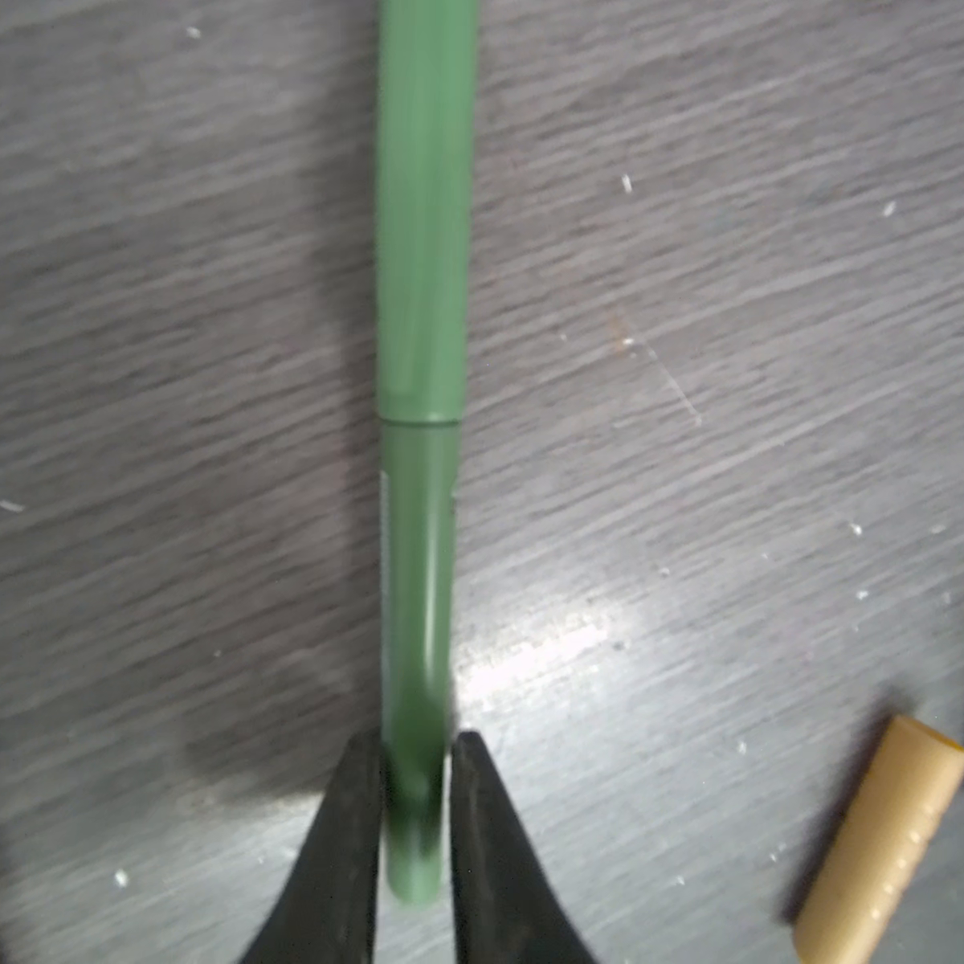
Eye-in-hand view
Which way is the dark green pen at 430,443 from the hand, and how far along each of the hand's axes (millimetres)? Tell me briefly.

Approximately 4 mm to the right, 56 mm up and 7 mm forward.

how far sideways is the tan cap at 918,765 from the tool tip
Give it in millimetres. Tell me briefly.

109 mm to the right to line up with the tan cap at 918,765.

